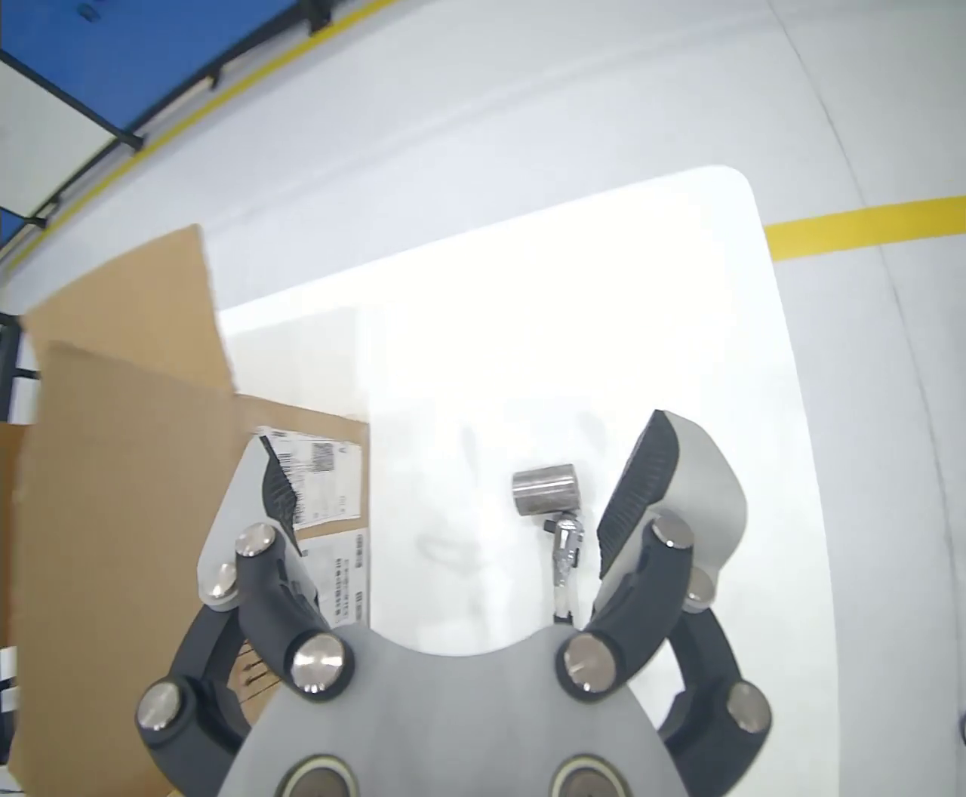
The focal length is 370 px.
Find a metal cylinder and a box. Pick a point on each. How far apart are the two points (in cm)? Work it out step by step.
Metal cylinder: at (541, 490), depth ≈ 29.8 cm
Box: at (142, 430), depth ≈ 18.5 cm
Gap across the image ≈ 23.6 cm
Depth gap = 29.8 - 18.5 = 11.3 cm
Straight-line distance = √(gap across the image² + depth gap²) = √(23.6² + 11.3²) = 26.2 cm
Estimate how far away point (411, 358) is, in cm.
38.8
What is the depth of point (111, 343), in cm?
27.5
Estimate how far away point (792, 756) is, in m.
0.233
